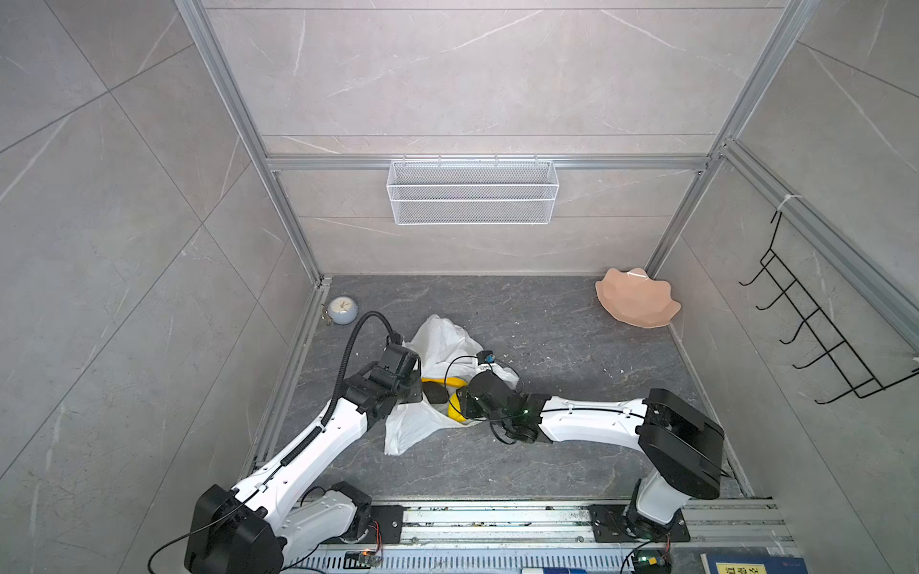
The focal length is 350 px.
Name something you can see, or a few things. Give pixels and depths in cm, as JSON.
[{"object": "pink shell-shaped bowl", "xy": [638, 300], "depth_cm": 114.1}, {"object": "aluminium base rail", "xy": [454, 524], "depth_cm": 76.1}, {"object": "small grey-white round pot", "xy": [341, 309], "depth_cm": 108.1}, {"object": "white wire mesh basket", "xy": [530, 196], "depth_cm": 89.6}]
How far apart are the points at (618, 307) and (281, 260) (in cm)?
105.7
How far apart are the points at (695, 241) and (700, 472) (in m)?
0.820
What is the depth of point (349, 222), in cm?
109.9
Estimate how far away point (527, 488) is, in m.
0.800
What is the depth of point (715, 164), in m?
0.923
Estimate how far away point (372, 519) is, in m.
0.751
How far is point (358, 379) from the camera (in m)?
0.583
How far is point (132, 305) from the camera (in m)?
0.589
